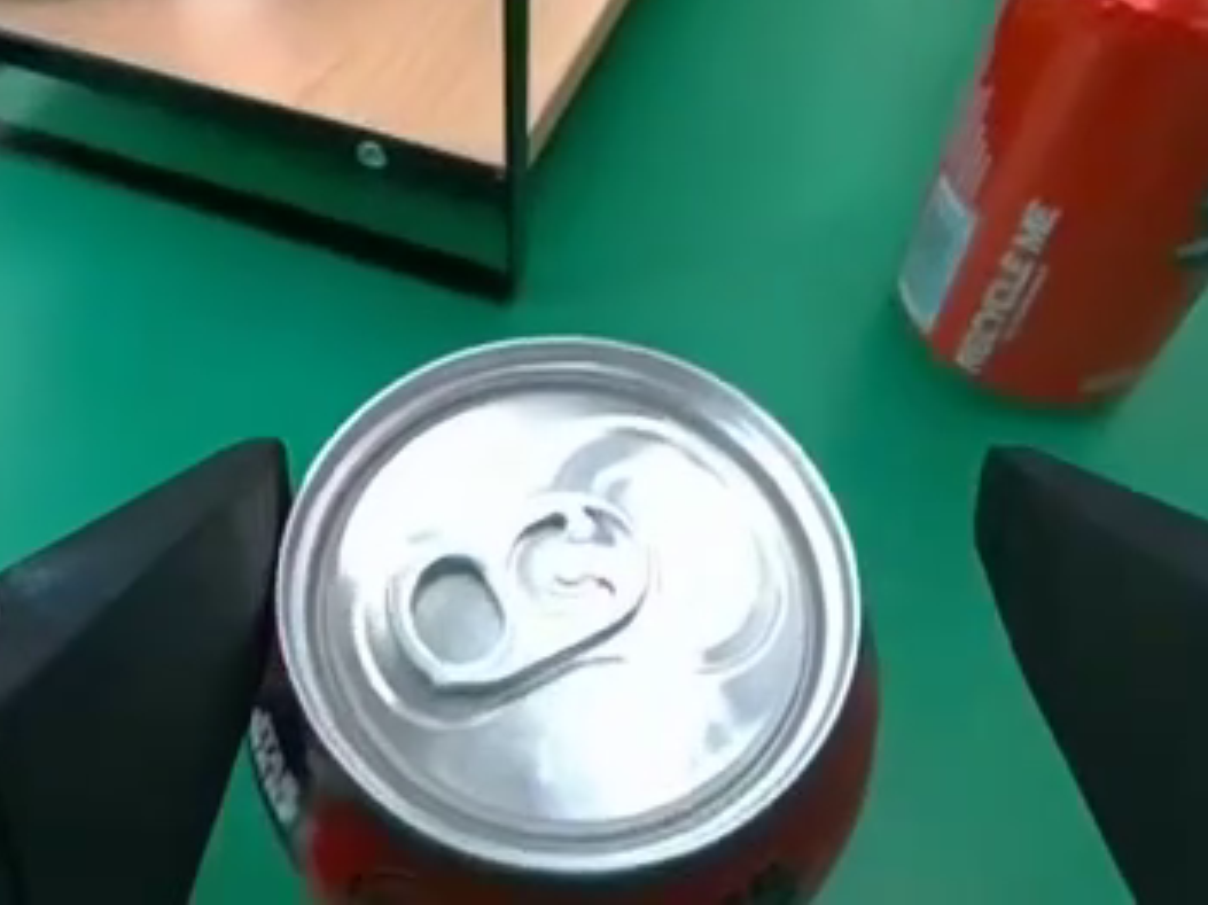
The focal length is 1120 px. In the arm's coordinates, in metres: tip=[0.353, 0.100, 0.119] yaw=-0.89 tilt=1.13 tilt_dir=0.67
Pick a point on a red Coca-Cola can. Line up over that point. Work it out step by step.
Red Coca-Cola can: at (562, 614)
Where the gripper would land: (639, 490)
Offset right in the picture ≈ -0.008 m
Offset up in the picture ≈ -0.014 m
Picture right, in the arm's axes = (cos(yaw), sin(yaw)) = (cos(-0.89), sin(-0.89)) = (0.629, -0.777)
Picture up, in the arm's axes = (-sin(yaw), cos(yaw)) = (0.777, 0.629)
Move = offset right * picture right + offset up * picture up = -0.008 * (0.629, -0.777) + (-0.014) * (0.777, 0.629) = (-0.016, -0.003) m
Target = tip + move = (0.353, 0.100) + (-0.016, -0.003) = (0.337, 0.097) m
Length of the move = sqrt((-0.016)^2 + (-0.003)^2) = 0.016 m
Already lined up (within 0.02 m)? 0.016 < 0.02, so yes
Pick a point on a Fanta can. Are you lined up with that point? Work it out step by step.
Fanta can: at (1147, 101)
Where the gripper would land: (639, 490)
Offset right in the picture ≈ 0.101 m
Offset up in the picture ≈ 0.104 m
Picture right, in the arm's axes = (cos(yaw), sin(yaw)) = (cos(-0.89), sin(-0.89)) = (0.629, -0.777)
Picture up, in the arm's axes = (-sin(yaw), cos(yaw)) = (0.777, 0.629)
Move = offset right * picture right + offset up * picture up = 0.101 * (0.629, -0.777) + 0.104 * (0.777, 0.629) = (0.144, -0.013) m
Target = tip + move = (0.353, 0.100) + (0.144, -0.013) = (0.497, 0.087) m
Length of the move = sqrt(0.144^2 + (-0.013)^2) = 0.145 m
Lined up (within 0.02 m)? 0.145 >= 0.02, so no
